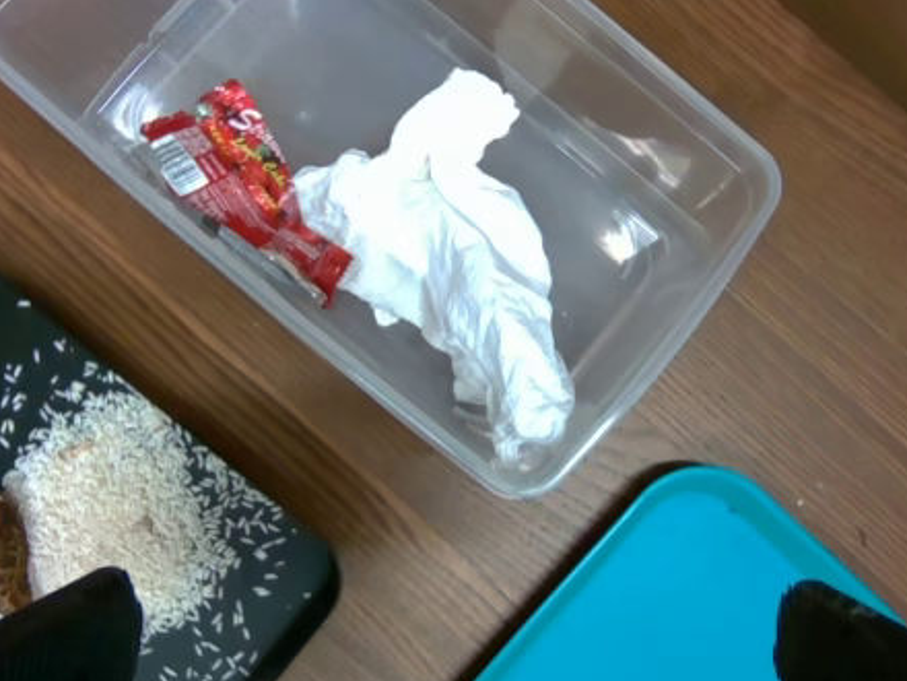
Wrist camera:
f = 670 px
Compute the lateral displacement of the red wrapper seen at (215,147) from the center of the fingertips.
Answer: For the red wrapper seen at (215,147): 130 mm left.
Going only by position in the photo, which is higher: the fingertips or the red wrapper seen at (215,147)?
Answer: In the photo, the red wrapper seen at (215,147) appears higher than the fingertips.
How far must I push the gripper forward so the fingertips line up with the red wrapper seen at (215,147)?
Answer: Still 294 mm.
